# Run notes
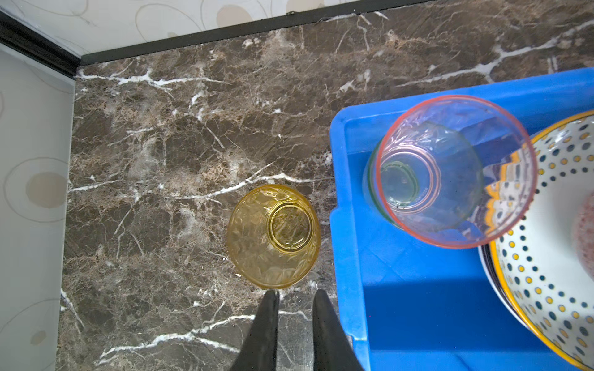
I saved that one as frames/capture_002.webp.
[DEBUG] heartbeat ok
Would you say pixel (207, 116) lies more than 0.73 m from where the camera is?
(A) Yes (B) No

(B) No

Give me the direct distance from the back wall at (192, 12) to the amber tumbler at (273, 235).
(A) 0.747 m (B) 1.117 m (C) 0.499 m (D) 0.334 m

(D) 0.334 m

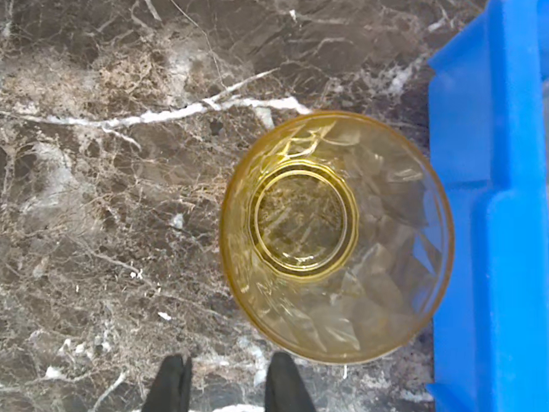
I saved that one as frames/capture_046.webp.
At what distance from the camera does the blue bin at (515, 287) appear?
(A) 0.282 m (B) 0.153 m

(B) 0.153 m

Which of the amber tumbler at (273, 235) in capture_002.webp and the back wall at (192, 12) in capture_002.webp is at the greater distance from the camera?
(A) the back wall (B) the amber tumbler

(A) the back wall

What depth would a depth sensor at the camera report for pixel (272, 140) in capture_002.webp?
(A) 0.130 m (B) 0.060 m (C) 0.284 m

(C) 0.284 m

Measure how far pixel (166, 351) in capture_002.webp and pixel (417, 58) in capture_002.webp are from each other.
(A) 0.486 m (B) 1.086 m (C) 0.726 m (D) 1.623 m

(A) 0.486 m

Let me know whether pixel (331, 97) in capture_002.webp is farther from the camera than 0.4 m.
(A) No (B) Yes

(A) No

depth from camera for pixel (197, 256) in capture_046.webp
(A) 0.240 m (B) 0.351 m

(A) 0.240 m

